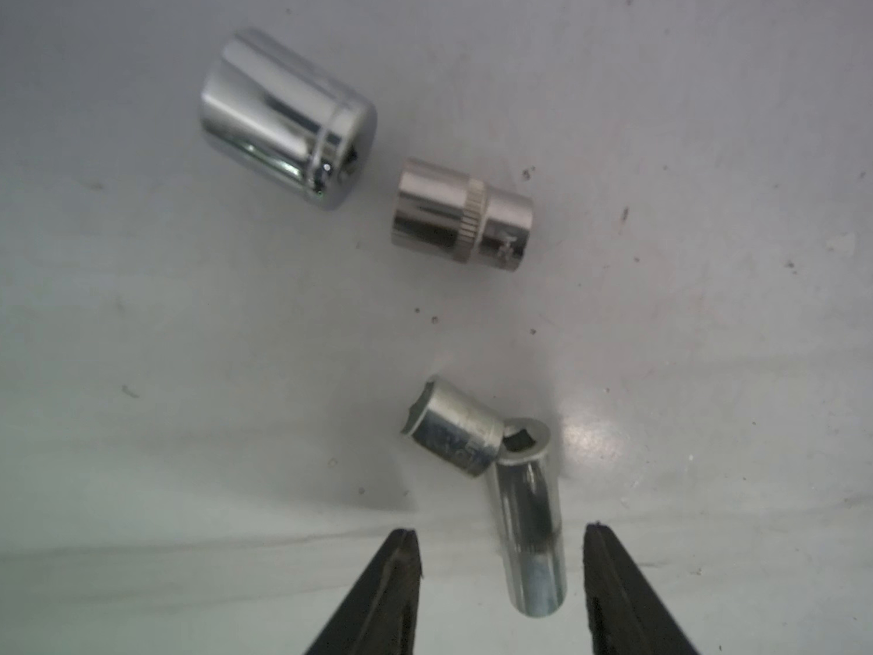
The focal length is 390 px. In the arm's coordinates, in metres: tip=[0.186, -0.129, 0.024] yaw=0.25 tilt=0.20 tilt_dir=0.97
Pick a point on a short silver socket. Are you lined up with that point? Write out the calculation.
Short silver socket: pixel (454, 427)
Where the gripper would land: (476, 491)
Offset right in the image ≈ -0.006 m
Offset up in the image ≈ 0.027 m
Image right, in the arm's axes = (cos(yaw), sin(yaw)) = (cos(0.25), sin(0.25)) = (0.969, 0.247)
Image up, in the arm's axes = (-sin(yaw), cos(yaw)) = (-0.247, 0.969)
Move = offset right × image right + offset up × image up = -0.006 × (0.969, 0.247) + 0.027 × (-0.247, 0.969) = (-0.012, 0.025) m
New position = tip + move = (0.186, -0.129) + (-0.012, 0.025) = (0.174, -0.104) m
Length of the move = √((-0.012)² + 0.025²) = 0.028 m
Lined up (within 0.02 m)? 0.028 ≥ 0.02, so no
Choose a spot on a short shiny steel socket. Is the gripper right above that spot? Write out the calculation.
Short shiny steel socket: pixel (283, 119)
Where the gripper would land: (476, 491)
Offset right in the image ≈ -0.034 m
Offset up in the image ≈ 0.087 m
Image right, in the arm's axes = (cos(yaw), sin(yaw)) = (cos(0.25), sin(0.25)) = (0.969, 0.247)
Image up, in the arm's axes = (-sin(yaw), cos(yaw)) = (-0.247, 0.969)
Move = offset right × image right + offset up × image up = -0.034 × (0.969, 0.247) + 0.087 × (-0.247, 0.969) = (-0.054, 0.076) m
New position = tip + move = (0.186, -0.129) + (-0.054, 0.076) = (0.132, -0.053) m
Length of the move = √((-0.054)² + 0.076²) = 0.093 m
Lined up (within 0.02 m)? 0.093 ≥ 0.02, so no
